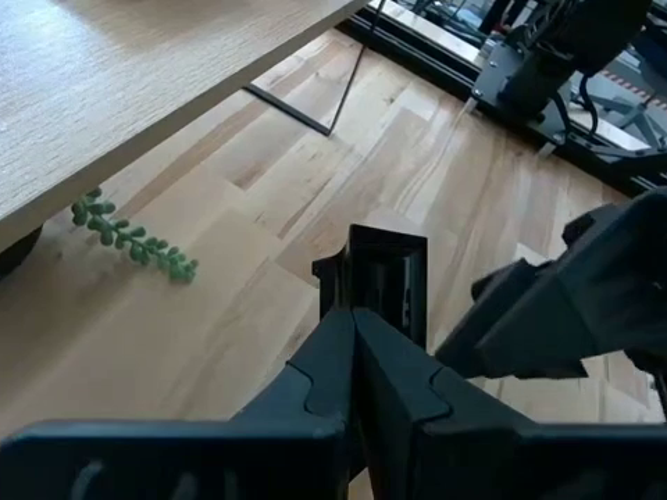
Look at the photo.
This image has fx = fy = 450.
From where the picture was taken, the green sprig at pixel (132, 238) is about 11.3 inches away.
The depth of pixel (495, 99) is 22.7 inches.
The Euclidean distance from pixel (355, 72) to the green sprig at pixel (132, 238) measures 14.3 inches.
The distance from the camera to pixel (555, 271) is 6.2 inches.
Pixel (549, 131) and pixel (191, 249) sit about 19.2 inches from each other.
A straight line from pixel (495, 99) to pixel (474, 352) would be 19.7 inches long.
The distance from the camera to pixel (355, 72) is 21.4 inches.
From the lens, pixel (474, 352) is about 6.3 inches away.
